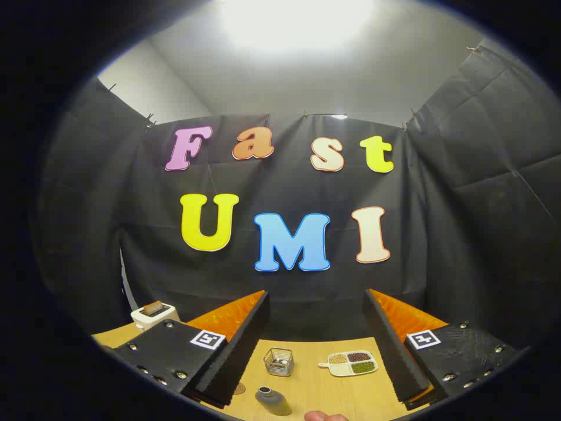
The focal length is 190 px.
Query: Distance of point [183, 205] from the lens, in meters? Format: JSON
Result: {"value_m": 0.938}
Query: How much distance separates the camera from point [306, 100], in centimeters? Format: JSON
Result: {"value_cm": 193.5}
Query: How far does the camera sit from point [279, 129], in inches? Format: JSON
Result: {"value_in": 40.0}
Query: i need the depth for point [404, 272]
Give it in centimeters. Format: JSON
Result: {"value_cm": 71.8}
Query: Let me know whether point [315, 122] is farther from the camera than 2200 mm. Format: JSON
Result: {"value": false}
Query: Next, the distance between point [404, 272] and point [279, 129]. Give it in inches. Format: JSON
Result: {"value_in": 43.1}
